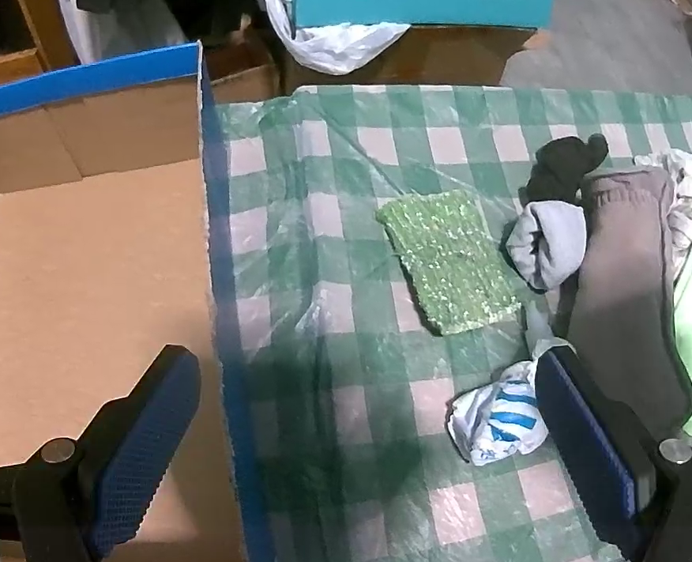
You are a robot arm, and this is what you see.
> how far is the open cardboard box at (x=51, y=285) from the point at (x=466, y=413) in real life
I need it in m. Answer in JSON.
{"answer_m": 0.300}
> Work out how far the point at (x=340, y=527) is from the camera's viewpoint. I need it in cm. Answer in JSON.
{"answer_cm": 25.0}
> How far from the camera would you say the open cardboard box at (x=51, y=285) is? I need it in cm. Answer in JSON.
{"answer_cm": 31.5}
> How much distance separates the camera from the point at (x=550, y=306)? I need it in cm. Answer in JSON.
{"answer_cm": 33.5}
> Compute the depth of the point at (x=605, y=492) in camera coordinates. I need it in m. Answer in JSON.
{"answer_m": 0.072}
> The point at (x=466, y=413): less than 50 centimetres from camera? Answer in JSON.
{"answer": true}
